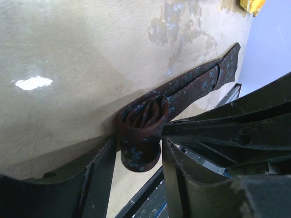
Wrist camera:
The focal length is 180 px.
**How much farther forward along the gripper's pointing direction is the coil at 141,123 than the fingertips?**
8 millimetres.

